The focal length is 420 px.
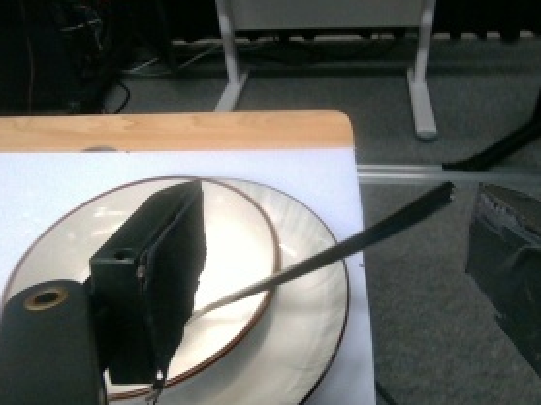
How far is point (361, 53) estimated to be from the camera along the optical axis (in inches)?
77.17

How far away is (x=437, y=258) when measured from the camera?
1.054 meters

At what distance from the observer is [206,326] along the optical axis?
21.6 centimetres

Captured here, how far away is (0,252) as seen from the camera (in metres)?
0.304

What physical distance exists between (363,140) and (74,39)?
47.38 inches

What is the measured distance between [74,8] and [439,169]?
62.13 inches

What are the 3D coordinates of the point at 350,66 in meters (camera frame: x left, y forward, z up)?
(-0.362, 1.874, 0.615)

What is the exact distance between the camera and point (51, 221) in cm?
32.4

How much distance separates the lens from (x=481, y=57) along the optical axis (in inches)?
72.96

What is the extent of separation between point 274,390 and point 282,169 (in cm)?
18.8

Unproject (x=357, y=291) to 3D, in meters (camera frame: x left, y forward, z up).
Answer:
(-0.053, 0.251, -0.053)

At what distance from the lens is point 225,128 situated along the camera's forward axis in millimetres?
437

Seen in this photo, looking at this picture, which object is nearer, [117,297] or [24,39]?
[117,297]

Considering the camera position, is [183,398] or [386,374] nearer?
[183,398]

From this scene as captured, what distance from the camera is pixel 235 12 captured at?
161.8 cm

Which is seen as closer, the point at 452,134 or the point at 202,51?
the point at 452,134

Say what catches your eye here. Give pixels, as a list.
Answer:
- spoon handle (340, 249)

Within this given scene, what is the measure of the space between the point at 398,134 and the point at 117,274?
4.892 feet
